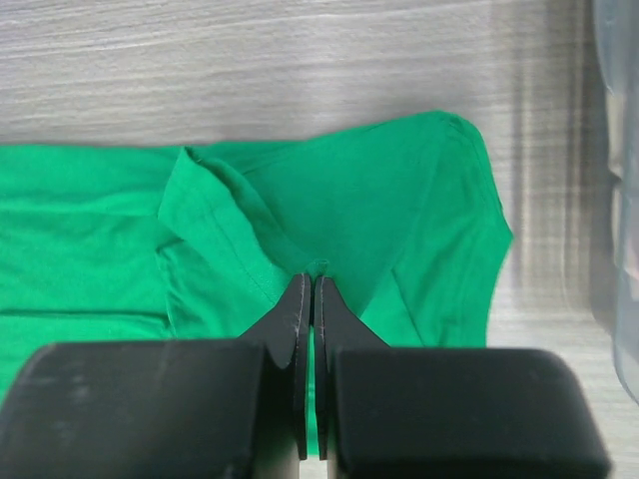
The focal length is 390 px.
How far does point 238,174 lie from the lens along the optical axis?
28.9 cm

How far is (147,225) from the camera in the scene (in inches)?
12.28

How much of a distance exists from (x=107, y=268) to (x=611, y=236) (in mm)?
382

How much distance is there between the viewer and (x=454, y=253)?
0.28 m

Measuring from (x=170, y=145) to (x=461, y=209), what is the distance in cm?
22.5

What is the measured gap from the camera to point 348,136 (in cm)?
28.1

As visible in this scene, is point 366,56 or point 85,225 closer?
point 366,56

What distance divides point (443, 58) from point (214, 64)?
16.7 centimetres

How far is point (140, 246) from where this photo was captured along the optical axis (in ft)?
1.03

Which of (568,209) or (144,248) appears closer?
(568,209)

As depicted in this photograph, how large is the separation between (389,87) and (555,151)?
0.12 meters

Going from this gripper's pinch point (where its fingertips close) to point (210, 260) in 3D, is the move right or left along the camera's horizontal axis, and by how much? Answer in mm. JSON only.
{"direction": "left", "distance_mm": 80}

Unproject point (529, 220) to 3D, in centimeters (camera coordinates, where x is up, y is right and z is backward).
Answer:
(1.3, 14.7, -27.3)

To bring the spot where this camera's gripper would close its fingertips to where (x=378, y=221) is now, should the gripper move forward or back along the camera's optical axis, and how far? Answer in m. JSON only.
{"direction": "forward", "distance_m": 0.132}

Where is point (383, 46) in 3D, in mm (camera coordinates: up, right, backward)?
(136, 44, -275)

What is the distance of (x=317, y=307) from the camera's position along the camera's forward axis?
0.11m

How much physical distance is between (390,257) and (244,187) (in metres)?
0.12

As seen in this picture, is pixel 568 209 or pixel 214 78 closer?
pixel 568 209

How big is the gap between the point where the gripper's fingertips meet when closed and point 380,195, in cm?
14.7

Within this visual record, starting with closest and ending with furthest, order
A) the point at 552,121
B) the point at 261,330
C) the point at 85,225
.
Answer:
the point at 261,330 → the point at 552,121 → the point at 85,225

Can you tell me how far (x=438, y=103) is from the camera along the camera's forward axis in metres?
0.27

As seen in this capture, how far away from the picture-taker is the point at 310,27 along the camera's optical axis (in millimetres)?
280

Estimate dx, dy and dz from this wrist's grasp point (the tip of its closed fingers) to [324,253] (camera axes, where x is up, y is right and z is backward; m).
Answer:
(0.007, 0.006, -0.138)

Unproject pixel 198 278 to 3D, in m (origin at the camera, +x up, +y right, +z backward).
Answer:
(-0.031, -0.097, -0.308)

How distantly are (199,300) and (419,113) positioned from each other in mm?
218

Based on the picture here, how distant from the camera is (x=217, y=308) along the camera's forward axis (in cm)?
30.6

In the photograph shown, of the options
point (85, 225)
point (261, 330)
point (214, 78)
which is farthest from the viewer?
point (85, 225)
